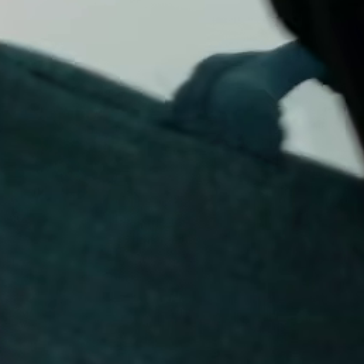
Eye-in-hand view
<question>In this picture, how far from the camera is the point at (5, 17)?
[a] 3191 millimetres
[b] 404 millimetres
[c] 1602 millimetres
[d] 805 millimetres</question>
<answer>[b]</answer>
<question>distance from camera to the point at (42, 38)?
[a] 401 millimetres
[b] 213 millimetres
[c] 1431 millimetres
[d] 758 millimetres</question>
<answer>[a]</answer>
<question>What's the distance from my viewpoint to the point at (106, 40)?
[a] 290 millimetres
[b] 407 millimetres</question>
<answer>[b]</answer>
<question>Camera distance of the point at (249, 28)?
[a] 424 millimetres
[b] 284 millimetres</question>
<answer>[a]</answer>
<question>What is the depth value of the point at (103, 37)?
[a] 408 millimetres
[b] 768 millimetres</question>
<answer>[a]</answer>
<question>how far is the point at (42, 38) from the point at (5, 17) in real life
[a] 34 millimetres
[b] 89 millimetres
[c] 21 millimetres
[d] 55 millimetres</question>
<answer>[c]</answer>
